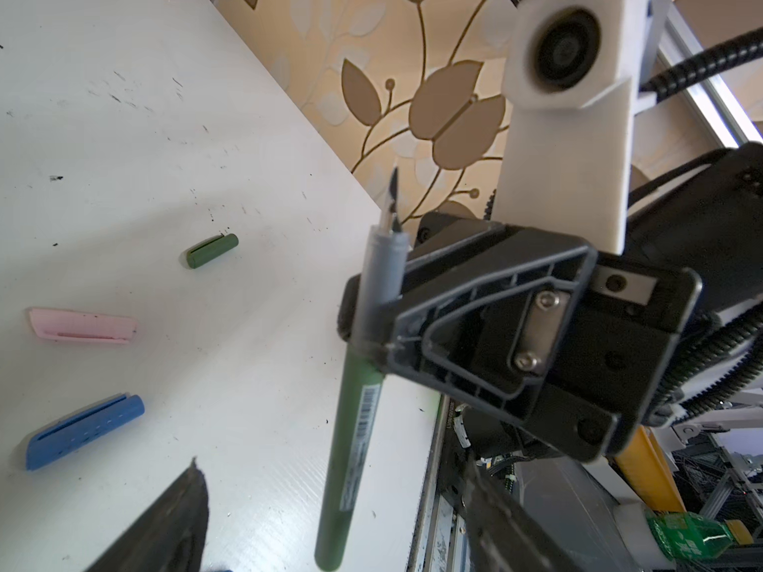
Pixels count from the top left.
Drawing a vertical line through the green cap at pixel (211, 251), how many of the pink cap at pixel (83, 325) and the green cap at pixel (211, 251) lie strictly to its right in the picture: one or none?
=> None
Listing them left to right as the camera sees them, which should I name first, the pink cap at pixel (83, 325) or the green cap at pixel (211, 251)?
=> The pink cap
